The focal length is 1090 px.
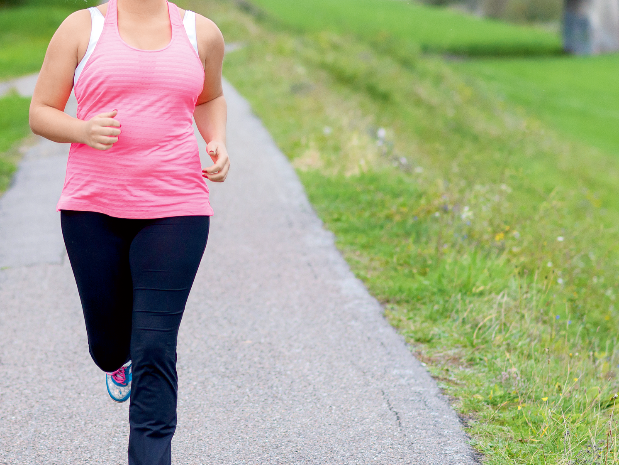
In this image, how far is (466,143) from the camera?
1682cm

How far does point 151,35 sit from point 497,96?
25.6 m

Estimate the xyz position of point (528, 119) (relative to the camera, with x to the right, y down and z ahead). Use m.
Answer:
(4.34, -2.24, 21.76)

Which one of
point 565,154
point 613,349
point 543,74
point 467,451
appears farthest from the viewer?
point 543,74

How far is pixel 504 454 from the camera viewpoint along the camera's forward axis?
14.1 feet

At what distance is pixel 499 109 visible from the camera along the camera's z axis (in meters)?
24.9

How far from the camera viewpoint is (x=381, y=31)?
31.7 metres

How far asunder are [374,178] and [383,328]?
3.73m

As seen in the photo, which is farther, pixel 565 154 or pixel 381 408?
pixel 565 154

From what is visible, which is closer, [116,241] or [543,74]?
[116,241]

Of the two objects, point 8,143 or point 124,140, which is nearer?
point 124,140

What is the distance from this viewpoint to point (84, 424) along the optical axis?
487 cm

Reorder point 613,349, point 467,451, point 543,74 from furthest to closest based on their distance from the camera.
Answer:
point 543,74, point 613,349, point 467,451

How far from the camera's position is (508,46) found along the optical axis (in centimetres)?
5163

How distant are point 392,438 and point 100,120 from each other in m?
1.97

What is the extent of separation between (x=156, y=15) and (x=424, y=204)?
15.9 ft

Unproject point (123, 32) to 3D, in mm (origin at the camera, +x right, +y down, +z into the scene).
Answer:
(-626, -670, 3592)

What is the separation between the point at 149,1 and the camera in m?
3.65

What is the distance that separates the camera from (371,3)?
78.9 m

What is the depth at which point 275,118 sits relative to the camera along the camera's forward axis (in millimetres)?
13737

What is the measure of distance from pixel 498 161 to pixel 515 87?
21456 millimetres

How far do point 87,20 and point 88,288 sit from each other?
0.92 meters

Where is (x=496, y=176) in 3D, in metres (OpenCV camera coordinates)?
(1.99, -0.60, 11.73)
